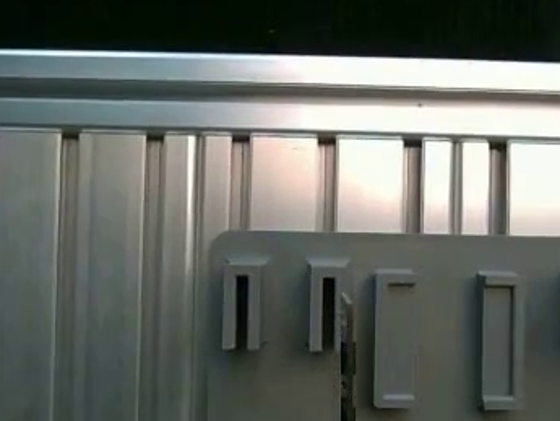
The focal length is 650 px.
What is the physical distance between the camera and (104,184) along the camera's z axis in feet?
0.983

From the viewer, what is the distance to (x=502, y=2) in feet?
3.641

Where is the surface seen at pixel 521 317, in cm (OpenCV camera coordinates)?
(10.5, 4.6, 27.3)

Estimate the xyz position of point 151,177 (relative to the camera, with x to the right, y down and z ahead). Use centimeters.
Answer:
(-5.9, -1.5, 30.2)

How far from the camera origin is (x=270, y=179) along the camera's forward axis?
0.297 metres

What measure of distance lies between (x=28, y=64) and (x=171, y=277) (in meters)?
0.118

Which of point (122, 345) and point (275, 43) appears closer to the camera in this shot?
point (122, 345)

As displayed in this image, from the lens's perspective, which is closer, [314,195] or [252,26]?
[314,195]

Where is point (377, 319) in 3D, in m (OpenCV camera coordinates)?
(0.042, 0.047, 0.275)

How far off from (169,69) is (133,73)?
16 mm

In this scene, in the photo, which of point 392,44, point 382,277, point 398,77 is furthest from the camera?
point 392,44

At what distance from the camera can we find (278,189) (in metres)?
0.296

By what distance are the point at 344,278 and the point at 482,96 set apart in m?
0.108

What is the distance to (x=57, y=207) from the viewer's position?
300 mm

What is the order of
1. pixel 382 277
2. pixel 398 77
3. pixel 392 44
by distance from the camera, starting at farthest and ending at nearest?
pixel 392 44 → pixel 398 77 → pixel 382 277

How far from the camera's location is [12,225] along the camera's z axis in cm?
29.9

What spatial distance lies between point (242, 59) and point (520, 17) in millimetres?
953

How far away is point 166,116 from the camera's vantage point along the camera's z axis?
30.0 cm

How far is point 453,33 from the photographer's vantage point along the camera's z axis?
3.638ft

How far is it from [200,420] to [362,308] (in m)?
0.090

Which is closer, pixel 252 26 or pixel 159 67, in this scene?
pixel 159 67

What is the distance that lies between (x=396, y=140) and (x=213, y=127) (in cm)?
8.5

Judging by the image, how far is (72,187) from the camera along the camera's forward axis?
303mm
